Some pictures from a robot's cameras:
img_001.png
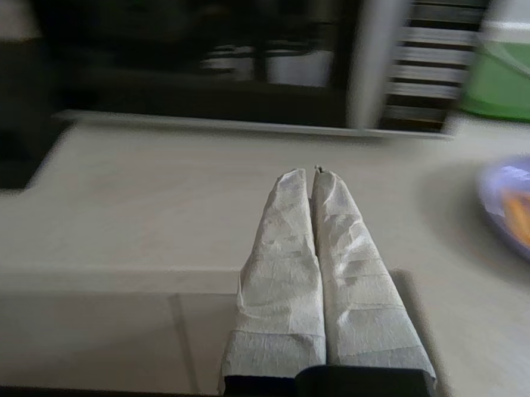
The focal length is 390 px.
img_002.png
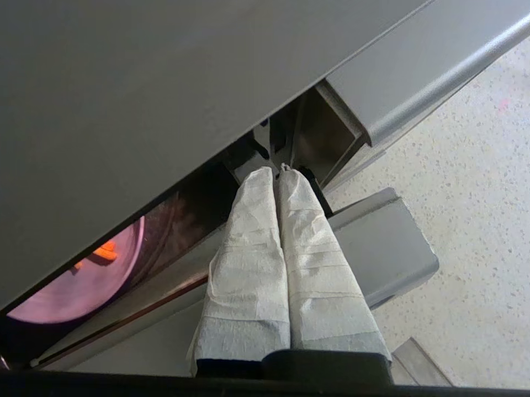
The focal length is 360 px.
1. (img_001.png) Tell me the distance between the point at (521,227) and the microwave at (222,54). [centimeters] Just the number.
36.7
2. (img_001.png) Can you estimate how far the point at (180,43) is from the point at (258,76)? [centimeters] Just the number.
9.1
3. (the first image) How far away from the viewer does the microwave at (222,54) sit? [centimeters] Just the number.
42.6
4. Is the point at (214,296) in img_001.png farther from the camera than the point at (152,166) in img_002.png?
Yes.
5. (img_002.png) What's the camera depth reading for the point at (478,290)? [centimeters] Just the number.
39.6
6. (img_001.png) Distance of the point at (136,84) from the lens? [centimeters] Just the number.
45.5
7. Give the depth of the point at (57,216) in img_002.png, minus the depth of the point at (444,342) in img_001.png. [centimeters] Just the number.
-19.9
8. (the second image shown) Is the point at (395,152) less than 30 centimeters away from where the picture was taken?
No.
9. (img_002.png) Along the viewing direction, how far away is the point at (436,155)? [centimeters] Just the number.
39.6
